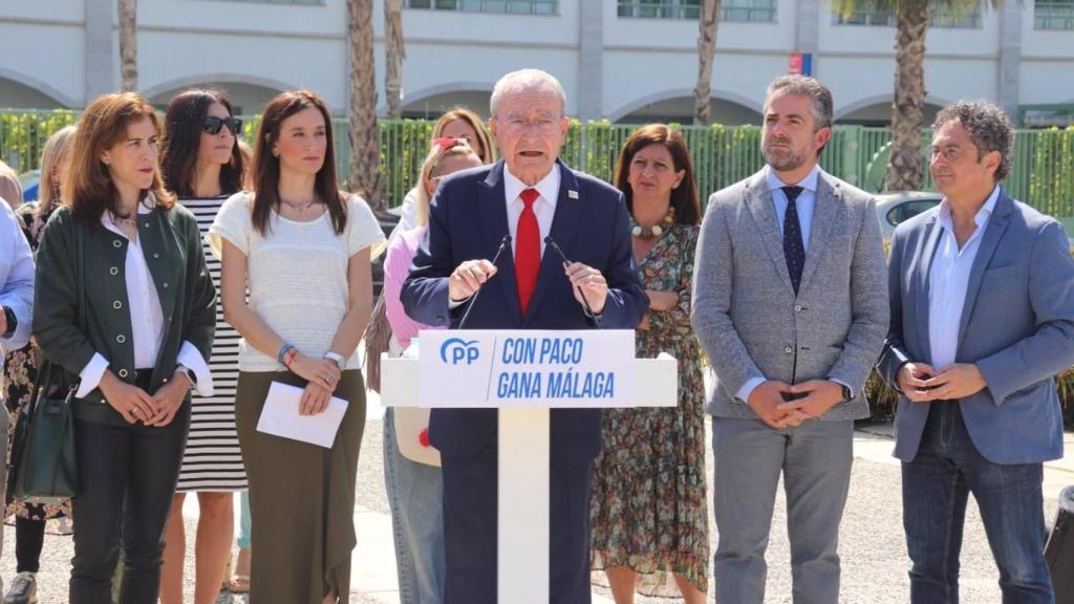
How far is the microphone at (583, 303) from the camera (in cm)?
418.8
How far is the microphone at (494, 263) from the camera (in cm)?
427.0
